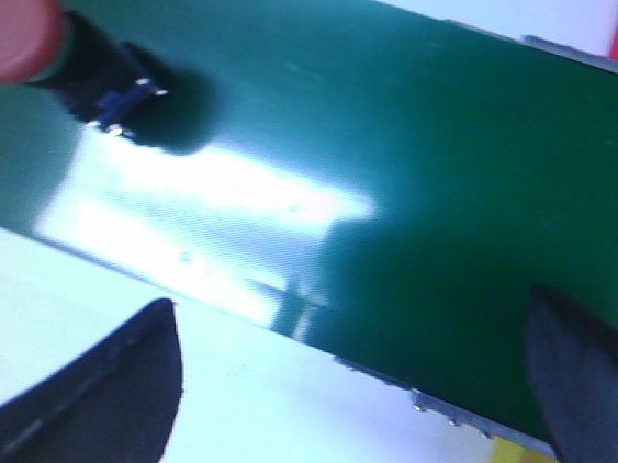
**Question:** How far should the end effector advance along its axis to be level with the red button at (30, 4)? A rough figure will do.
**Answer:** 7 cm

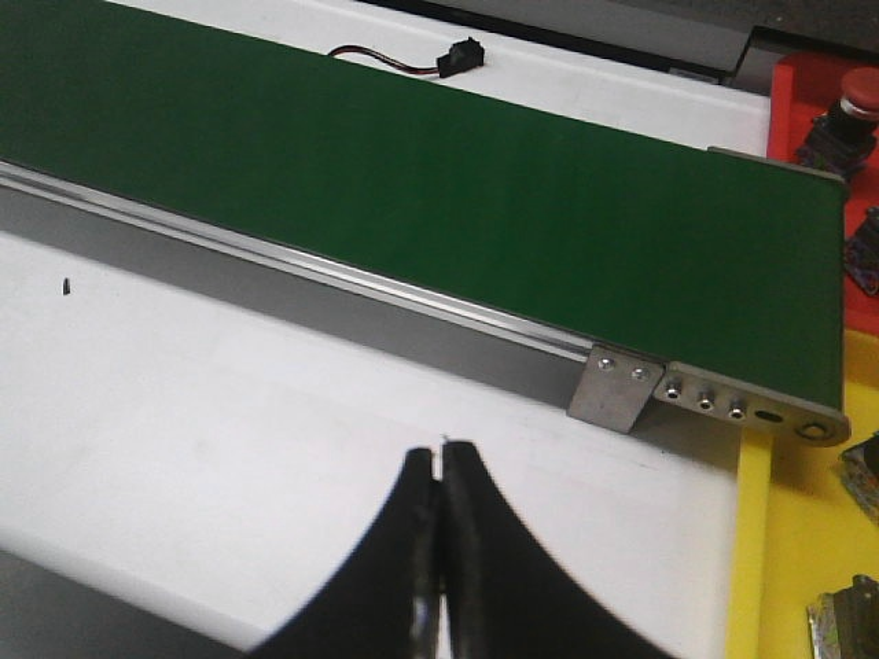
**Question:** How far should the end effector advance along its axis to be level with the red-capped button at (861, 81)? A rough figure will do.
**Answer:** 34 cm

